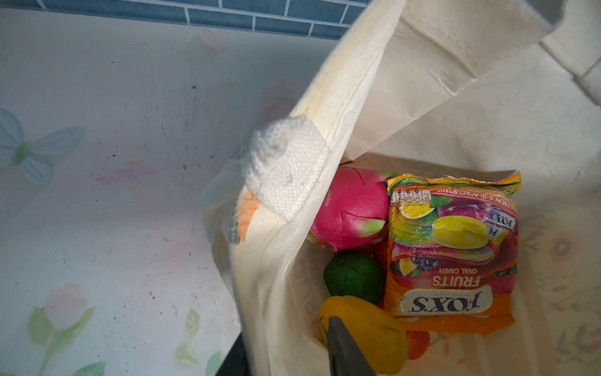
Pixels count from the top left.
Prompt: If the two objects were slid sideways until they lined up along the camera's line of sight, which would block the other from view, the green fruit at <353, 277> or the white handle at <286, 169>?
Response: the white handle

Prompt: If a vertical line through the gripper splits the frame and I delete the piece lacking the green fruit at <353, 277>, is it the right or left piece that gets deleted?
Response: left

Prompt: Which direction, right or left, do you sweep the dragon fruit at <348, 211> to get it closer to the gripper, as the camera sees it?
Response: left

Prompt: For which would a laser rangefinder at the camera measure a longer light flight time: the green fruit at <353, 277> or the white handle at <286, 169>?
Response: the green fruit

